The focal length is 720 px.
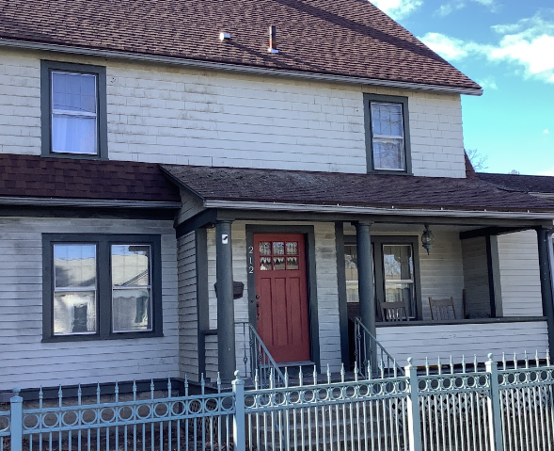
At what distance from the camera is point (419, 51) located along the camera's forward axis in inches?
639

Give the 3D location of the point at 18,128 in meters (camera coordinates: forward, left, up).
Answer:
(11.88, 4.16, 1.56)

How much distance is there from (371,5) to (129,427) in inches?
470

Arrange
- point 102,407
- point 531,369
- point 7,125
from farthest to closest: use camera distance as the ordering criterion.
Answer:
point 7,125 → point 531,369 → point 102,407

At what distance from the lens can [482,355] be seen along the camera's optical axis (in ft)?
41.4

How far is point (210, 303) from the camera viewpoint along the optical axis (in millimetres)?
11644

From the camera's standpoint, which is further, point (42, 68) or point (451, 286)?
point (451, 286)

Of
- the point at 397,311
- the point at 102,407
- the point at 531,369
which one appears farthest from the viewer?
the point at 397,311

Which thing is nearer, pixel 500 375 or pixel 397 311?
pixel 500 375

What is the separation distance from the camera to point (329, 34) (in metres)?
15.8

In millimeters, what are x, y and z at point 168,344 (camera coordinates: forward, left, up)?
(12500, 1843, -2025)

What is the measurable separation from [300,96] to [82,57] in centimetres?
406

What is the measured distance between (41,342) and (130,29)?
579 centimetres

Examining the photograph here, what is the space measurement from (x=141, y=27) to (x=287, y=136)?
337 cm

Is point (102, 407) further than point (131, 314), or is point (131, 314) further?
point (131, 314)

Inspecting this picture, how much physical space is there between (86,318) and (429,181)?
6.92 m

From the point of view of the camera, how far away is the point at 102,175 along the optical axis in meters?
12.1

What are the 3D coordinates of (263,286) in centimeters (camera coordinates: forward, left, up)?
(1266, 23, -107)

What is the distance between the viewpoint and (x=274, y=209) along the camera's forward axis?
36.0 feet

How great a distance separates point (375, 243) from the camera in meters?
14.3

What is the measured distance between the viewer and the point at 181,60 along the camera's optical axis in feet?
42.4

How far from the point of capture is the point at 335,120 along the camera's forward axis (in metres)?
14.2

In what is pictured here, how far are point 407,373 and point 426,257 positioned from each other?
22.2ft
